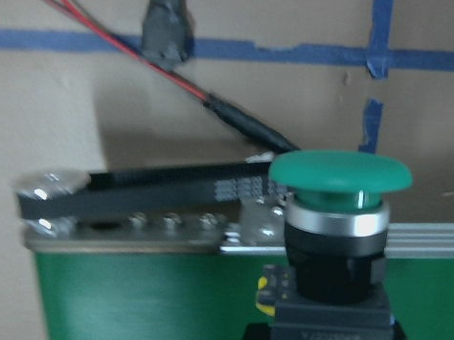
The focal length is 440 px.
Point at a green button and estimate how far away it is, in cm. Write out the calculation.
Position in the image: (330, 179)
Edges: (276, 181), (411, 181)
Size in the image = 411 - 276 = 135 px
Physical size ~ 3.8 cm
Distance from the camera = focal length * physical size / size in the image = 440 * 3.8 / 135 = 12.4 cm
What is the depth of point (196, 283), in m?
0.180
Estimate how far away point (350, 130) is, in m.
0.230
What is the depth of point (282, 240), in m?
0.177
